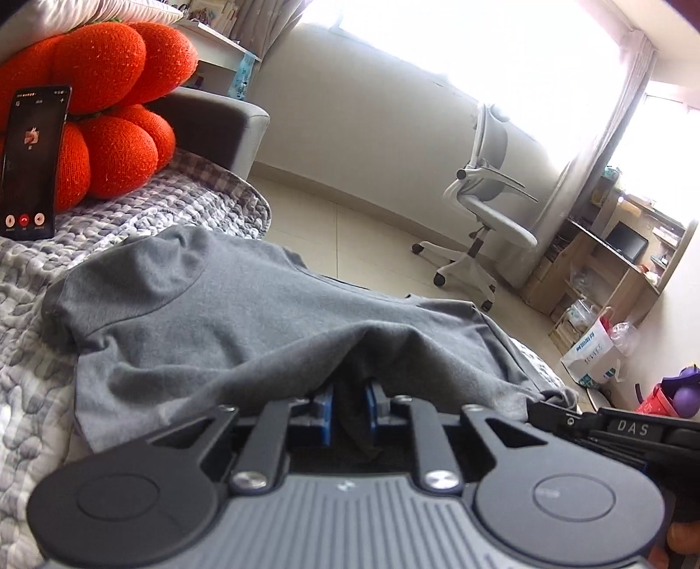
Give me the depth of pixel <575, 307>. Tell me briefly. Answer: It's roughly 5.3 feet from the lens.
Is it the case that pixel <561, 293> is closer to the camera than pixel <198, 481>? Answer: No
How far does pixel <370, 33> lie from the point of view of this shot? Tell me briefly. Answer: Estimated at 4.7 feet.
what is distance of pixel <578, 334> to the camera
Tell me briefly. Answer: Roughly 5.1 feet.
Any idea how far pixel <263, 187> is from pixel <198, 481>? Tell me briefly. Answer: Best guess: 6.2 feet.
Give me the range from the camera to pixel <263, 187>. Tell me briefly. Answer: Maybe 5.8 feet.
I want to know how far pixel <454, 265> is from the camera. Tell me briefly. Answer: The camera is 5.4 feet from pixel <454, 265>.
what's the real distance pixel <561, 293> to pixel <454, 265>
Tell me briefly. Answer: Close to 3.5 feet.
